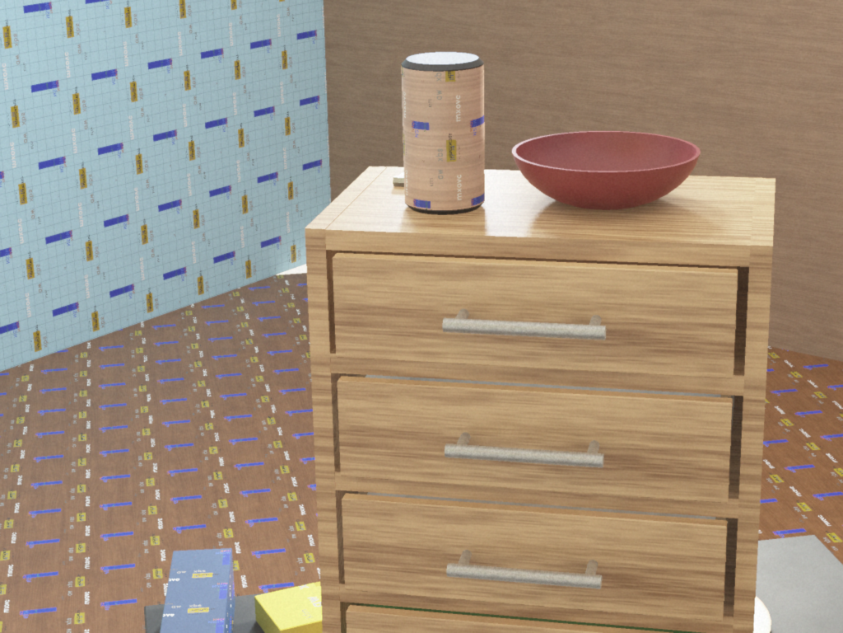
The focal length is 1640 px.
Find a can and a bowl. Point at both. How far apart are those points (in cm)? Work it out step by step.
Can: at (443, 133), depth: about 130.2 cm
Bowl: at (605, 158), depth: about 141.7 cm
Difference across the image: about 14.2 cm
Depth difference = 141.7 - 130.2 = 11.5 cm
Distance = sqrt(difference across the image^2 + depth difference^2) = sqrt(14.2^2 + 11.5^2) = 18.3 cm
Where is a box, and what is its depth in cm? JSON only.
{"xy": [291, 610], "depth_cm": 174.9}
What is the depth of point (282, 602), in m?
1.76
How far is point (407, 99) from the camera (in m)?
1.31
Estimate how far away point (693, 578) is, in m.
1.31
